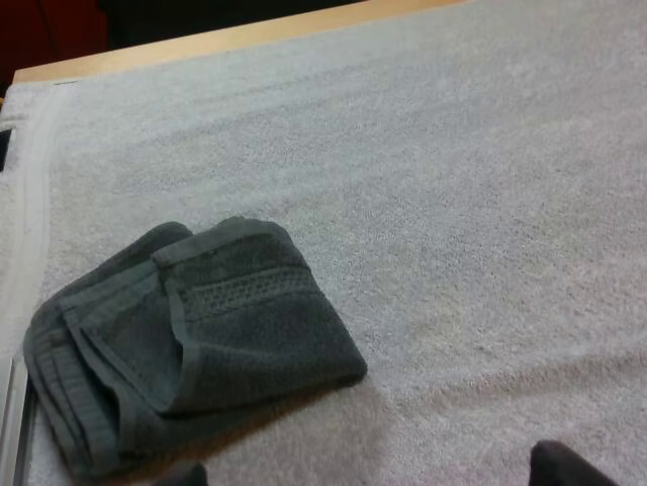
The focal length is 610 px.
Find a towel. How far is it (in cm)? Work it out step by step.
Location: (192, 334)
Edge pixels: (36, 390), (315, 281)
Apparent size = √((315 - 36)² + (390 - 281)²) = 300 px
True size ≈ 20.0 cm
Depth = focal length · true size / apparent size = 610 · 20.0 / 300 = 40.7 cm
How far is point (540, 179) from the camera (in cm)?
52.8
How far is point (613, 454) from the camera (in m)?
0.37
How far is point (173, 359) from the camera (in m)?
0.41
